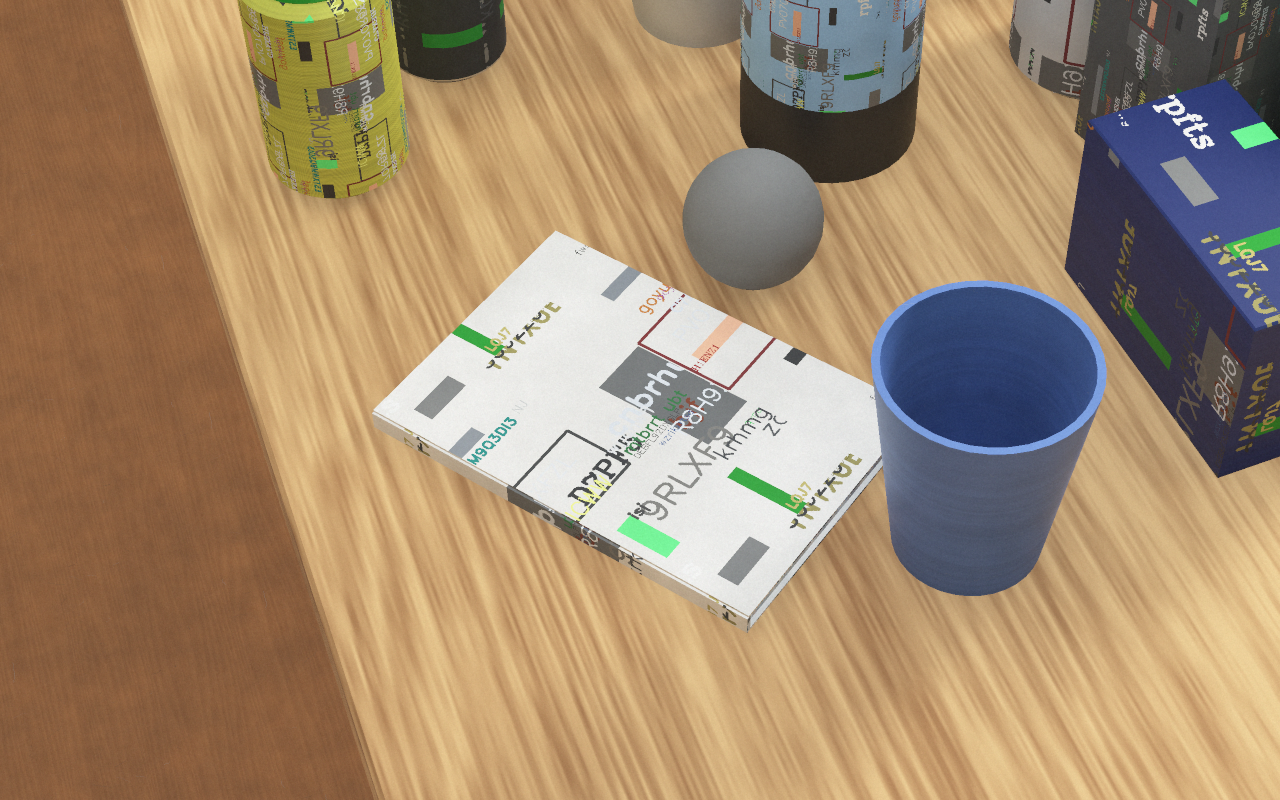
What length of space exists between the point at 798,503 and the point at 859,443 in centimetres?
3.8

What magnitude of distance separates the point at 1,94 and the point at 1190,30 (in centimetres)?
175.3

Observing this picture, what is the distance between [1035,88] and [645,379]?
0.805ft

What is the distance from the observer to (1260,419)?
34.24 inches

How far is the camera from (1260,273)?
84.4cm

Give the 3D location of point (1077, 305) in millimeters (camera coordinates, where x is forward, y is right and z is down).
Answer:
(949, 176, -38)

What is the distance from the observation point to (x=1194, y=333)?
34.26 inches

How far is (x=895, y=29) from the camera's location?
3.103 ft

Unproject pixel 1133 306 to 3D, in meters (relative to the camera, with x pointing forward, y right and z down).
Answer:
(0.912, 0.191, -0.036)

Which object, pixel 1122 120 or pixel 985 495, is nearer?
pixel 985 495

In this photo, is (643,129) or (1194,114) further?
(643,129)

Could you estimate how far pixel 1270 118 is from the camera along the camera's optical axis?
3.179 feet

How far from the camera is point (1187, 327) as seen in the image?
87.4cm

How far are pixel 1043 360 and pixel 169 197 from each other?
1615 mm

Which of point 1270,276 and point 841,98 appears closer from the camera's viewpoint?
point 1270,276

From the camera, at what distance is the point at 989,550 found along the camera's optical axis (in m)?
0.83

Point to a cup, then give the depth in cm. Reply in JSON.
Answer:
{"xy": [982, 396], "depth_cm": 86.0}

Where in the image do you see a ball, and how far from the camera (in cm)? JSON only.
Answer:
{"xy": [753, 219], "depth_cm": 91.7}

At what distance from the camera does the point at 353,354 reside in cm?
94.1
